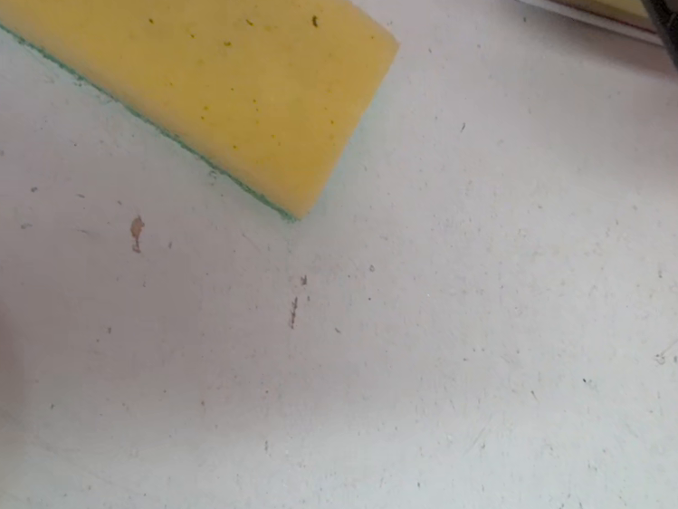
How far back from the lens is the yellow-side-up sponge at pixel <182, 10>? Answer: Approximately 19.8 cm
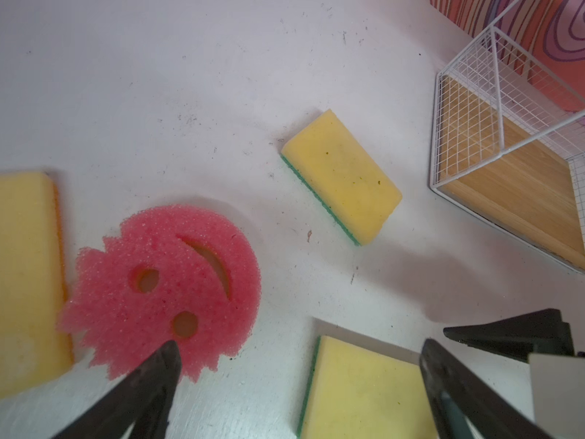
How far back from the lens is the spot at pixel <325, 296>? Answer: Approximately 21.6 cm
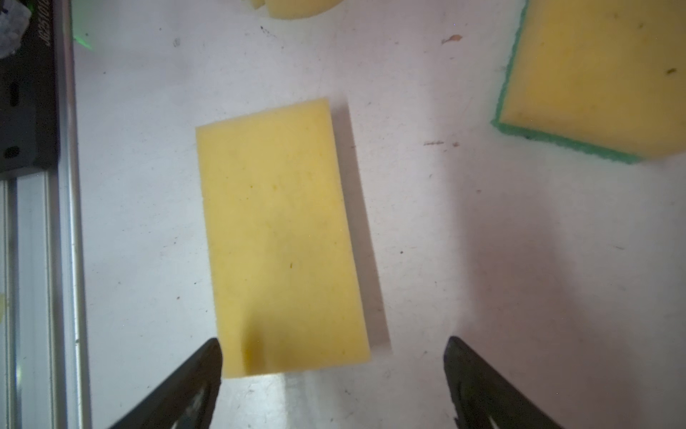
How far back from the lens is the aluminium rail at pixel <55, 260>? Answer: Approximately 14.7 cm
